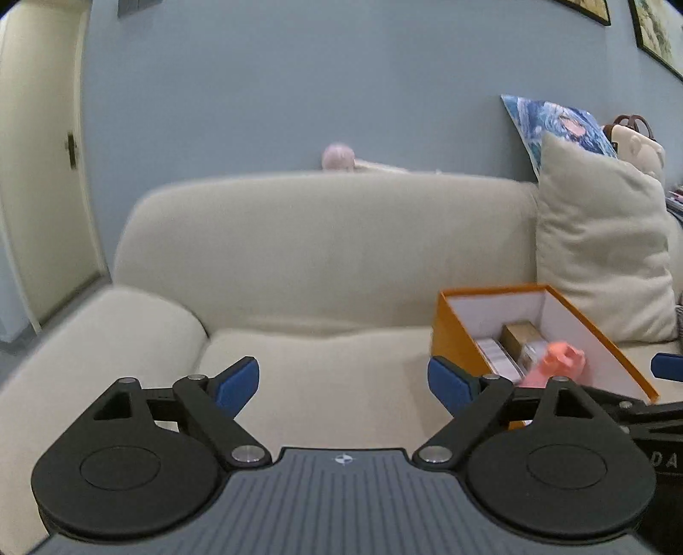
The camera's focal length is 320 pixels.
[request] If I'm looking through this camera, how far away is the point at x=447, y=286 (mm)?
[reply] It's about 553 mm away.
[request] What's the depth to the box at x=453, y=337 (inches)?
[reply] 14.7 in or so.
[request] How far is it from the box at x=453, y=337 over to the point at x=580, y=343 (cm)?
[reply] Just about 21.7 cm.
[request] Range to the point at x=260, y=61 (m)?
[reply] 0.615 m, roughly.
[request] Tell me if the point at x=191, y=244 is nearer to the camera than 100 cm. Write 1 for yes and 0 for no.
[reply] 1
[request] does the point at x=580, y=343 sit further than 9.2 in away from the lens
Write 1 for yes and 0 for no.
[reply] 1
